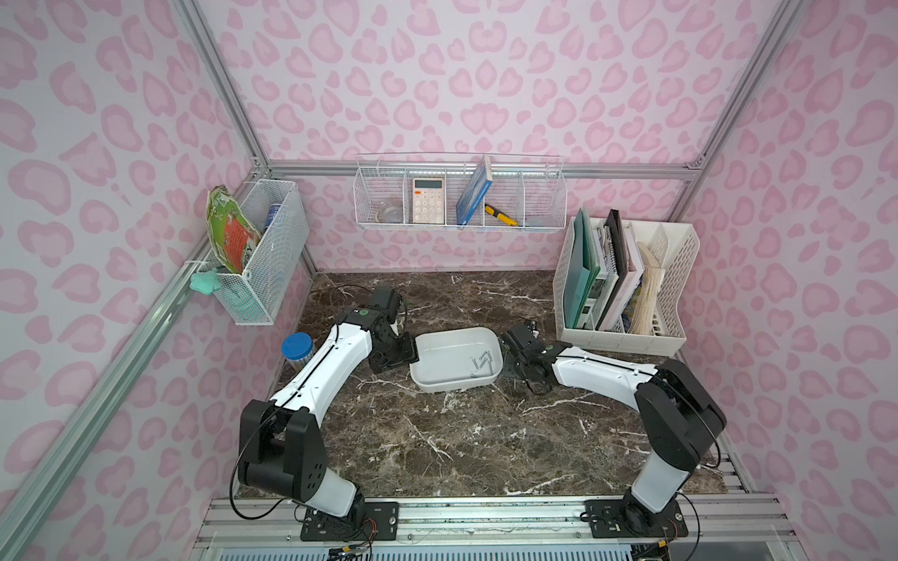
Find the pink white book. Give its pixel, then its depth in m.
(633, 276), 0.810 m
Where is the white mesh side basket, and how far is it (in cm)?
(252, 295), 74.5 cm
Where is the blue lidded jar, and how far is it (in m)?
(293, 343), 0.810 m
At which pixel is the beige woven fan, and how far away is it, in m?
(648, 300), 0.927 m
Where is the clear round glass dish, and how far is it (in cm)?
(387, 213), 95.5 cm
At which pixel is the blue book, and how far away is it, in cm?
(473, 201), 91.1 cm
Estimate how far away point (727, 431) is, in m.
0.91
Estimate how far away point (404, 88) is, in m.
0.84
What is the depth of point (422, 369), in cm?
98.9
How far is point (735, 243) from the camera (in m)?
0.89
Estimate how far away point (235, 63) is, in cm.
78.8
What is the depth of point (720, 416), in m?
0.49
